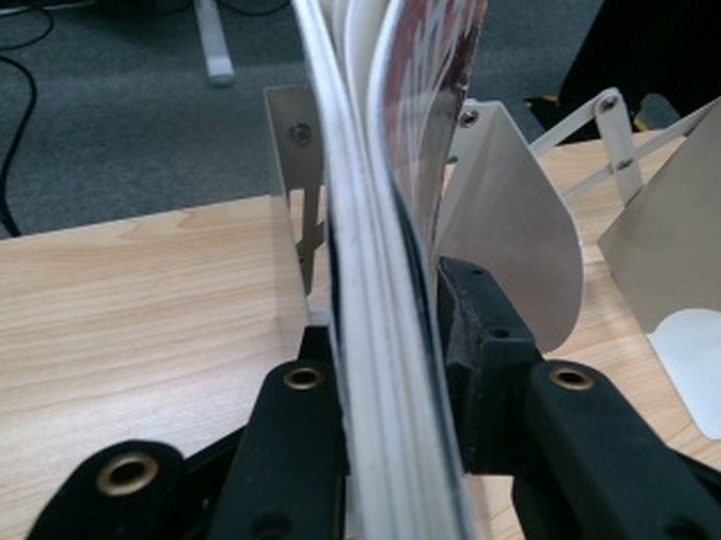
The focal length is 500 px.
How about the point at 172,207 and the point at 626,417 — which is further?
the point at 172,207

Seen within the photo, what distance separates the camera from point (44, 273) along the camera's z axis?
31.7 cm

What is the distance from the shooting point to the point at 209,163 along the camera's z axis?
1245 mm

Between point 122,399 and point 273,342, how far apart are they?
91mm

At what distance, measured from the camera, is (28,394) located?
0.276 metres

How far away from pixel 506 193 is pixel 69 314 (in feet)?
0.871

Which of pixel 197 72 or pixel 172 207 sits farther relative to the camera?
pixel 197 72

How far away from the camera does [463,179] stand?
0.252 meters

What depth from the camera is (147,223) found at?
34.8 cm

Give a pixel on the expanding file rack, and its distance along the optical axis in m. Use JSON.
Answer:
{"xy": [513, 213], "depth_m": 0.221}

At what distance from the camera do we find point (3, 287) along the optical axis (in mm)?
308

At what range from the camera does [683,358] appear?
34.0 cm

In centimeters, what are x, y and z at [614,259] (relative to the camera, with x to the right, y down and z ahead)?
(18.0, -0.7, 35.1)

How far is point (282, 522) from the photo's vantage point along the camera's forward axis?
51mm

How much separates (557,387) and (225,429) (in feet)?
0.799

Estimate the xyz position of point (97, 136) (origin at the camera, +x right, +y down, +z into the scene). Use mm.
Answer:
(-665, -338, 1249)

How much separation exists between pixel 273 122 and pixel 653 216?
0.247 metres

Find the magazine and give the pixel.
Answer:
(378, 282)

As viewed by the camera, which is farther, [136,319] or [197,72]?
[197,72]
